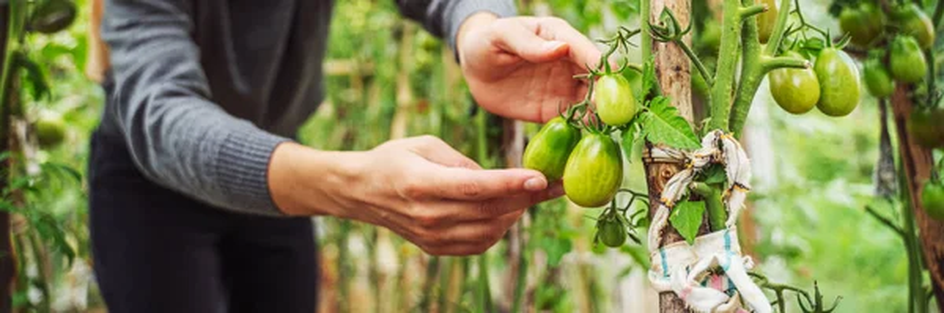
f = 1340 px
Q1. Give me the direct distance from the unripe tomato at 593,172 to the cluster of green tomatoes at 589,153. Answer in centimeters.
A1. 1.4

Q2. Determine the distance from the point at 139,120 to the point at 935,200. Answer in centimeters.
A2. 80.5

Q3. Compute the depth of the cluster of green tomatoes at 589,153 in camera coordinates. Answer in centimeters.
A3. 98.9

